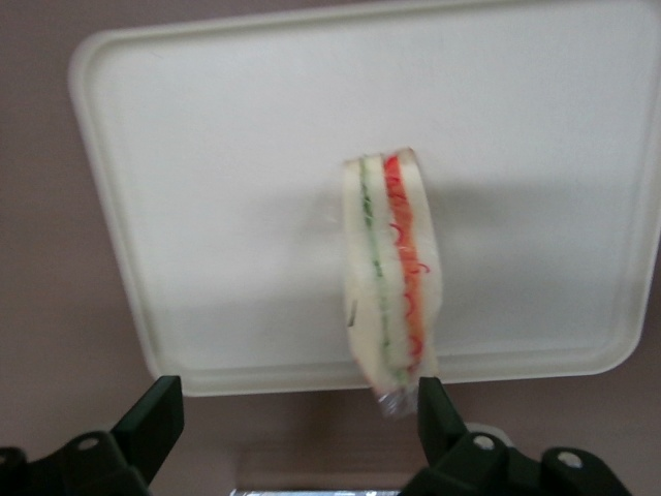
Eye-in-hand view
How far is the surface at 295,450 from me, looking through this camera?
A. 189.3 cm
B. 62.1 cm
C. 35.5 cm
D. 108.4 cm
C
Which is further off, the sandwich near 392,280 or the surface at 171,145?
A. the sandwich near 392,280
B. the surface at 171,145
B
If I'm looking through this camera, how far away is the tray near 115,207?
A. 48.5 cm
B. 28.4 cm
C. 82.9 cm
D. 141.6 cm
B
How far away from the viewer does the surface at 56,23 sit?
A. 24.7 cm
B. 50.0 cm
A
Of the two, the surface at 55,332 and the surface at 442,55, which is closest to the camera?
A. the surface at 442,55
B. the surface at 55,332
A
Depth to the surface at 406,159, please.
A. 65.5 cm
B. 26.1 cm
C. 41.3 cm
B
